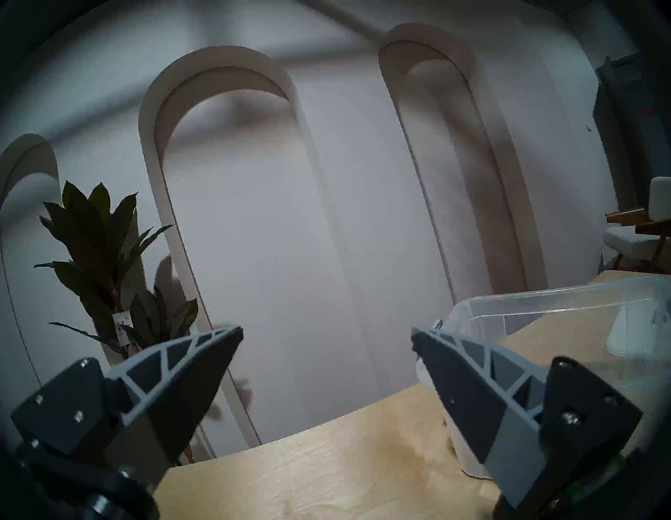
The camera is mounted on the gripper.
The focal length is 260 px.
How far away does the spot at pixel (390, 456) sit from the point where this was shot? 0.32m
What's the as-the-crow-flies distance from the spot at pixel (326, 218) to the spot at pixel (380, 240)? 0.33m
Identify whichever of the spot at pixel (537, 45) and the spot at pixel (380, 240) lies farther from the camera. The spot at pixel (537, 45)
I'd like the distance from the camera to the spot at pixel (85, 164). 1.00m
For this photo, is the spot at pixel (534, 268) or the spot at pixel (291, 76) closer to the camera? The spot at pixel (291, 76)
